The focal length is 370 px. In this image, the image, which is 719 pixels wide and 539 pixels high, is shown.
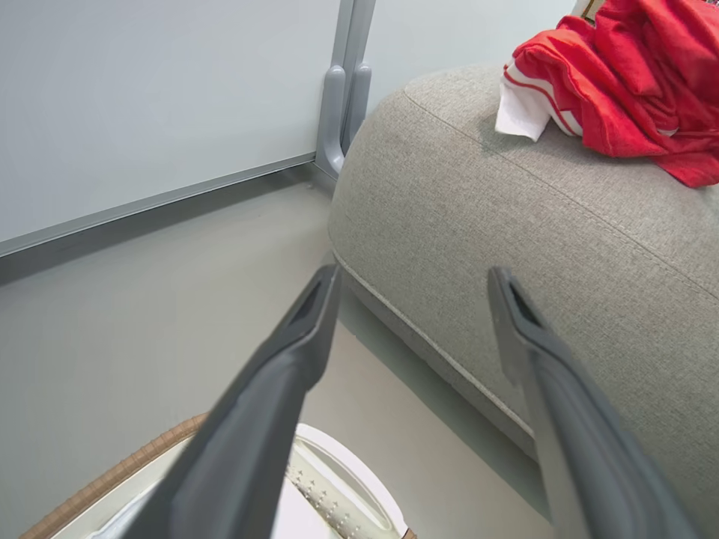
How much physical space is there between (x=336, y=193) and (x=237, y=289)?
0.213 m

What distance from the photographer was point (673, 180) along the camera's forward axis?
280mm

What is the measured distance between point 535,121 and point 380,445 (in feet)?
1.255

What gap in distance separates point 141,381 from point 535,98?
0.491 m

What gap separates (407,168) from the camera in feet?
1.126

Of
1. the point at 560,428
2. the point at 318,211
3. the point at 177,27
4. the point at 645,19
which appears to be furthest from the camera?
the point at 318,211

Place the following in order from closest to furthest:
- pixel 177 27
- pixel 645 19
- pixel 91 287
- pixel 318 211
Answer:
pixel 645 19 < pixel 177 27 < pixel 91 287 < pixel 318 211

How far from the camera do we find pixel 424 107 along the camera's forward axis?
342 millimetres

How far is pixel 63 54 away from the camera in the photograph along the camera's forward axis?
14.05 inches

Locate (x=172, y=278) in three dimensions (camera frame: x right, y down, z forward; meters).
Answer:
(-0.253, 0.011, 0.533)

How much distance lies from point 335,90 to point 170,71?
0.852ft

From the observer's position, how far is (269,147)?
611mm

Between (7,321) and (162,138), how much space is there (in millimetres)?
273

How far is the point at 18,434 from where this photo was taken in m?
0.375

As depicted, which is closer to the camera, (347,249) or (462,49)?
(347,249)

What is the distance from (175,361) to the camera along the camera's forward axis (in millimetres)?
454

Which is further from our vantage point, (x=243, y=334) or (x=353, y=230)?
(x=243, y=334)

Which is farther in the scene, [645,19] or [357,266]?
[357,266]

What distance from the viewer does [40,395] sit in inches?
15.82

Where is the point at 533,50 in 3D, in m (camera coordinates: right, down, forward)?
(0.127, -0.161, 0.248)

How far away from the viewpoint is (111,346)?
1.482 ft

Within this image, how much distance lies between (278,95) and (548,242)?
457 millimetres

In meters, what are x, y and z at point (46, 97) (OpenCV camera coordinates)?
(-0.302, -0.166, 0.370)
